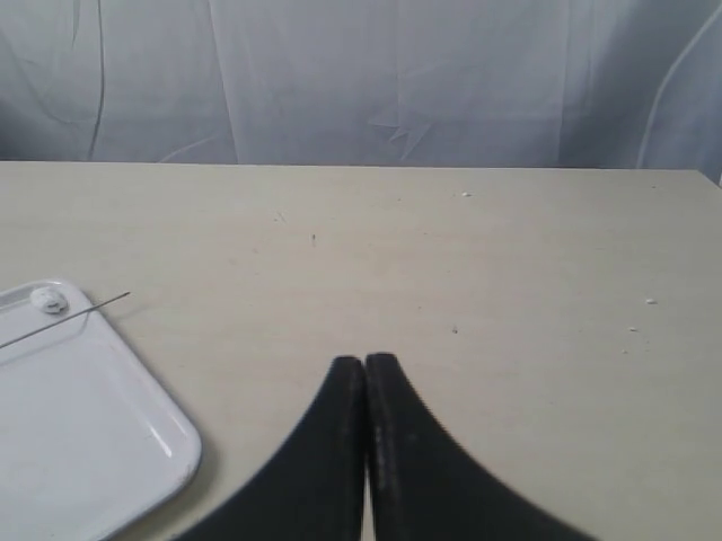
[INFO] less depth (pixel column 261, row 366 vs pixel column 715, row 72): Pixel column 261, row 366.
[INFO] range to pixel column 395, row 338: 0.416 metres.
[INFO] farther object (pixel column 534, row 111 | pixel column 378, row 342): Pixel column 534, row 111.
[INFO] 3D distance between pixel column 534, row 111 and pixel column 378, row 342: 0.486 metres.
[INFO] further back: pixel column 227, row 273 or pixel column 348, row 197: Pixel column 348, row 197.
